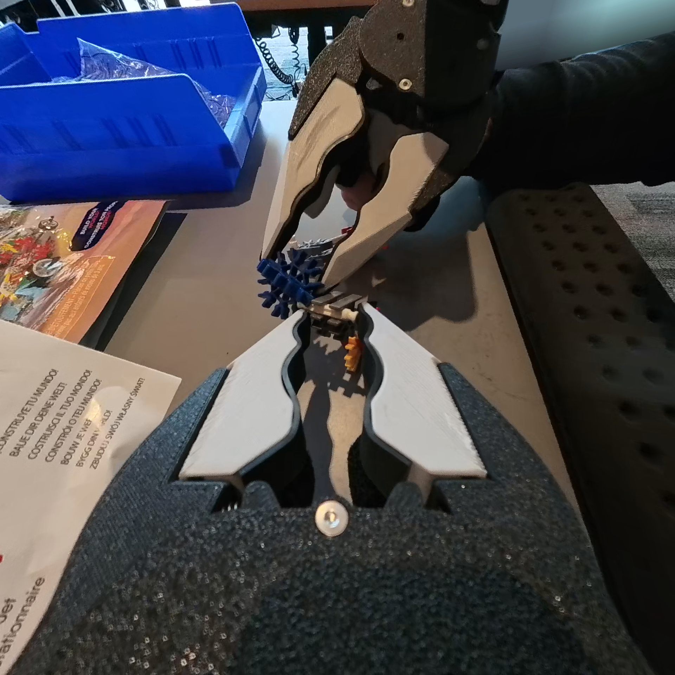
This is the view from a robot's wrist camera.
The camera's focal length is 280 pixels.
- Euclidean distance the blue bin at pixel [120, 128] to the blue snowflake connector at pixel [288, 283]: 25.8 cm
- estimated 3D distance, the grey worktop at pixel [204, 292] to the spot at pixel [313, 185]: 14.4 cm
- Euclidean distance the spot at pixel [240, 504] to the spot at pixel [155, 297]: 23.3 cm
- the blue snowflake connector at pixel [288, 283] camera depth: 14.5 cm
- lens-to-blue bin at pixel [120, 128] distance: 25.5 cm
